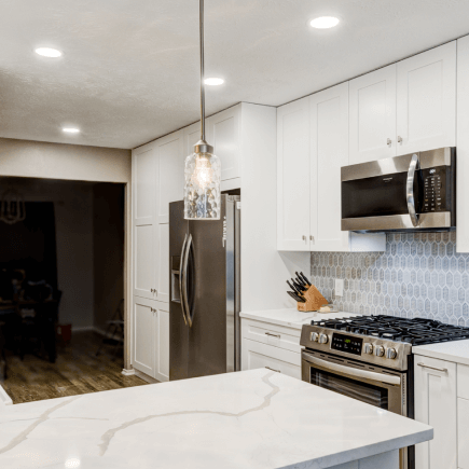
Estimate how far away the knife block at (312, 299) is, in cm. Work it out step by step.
Opposite edges: (298, 310), (320, 292)
Real span ~ 20.2 cm
Apparent span = sqrt((320 - 298)**2 + (310 - 292)**2) = 28 px
Focal length ~ 540 px
Depth = focal length * real span / apparent span = 540 * 20.2 / 28 = 389.6 cm
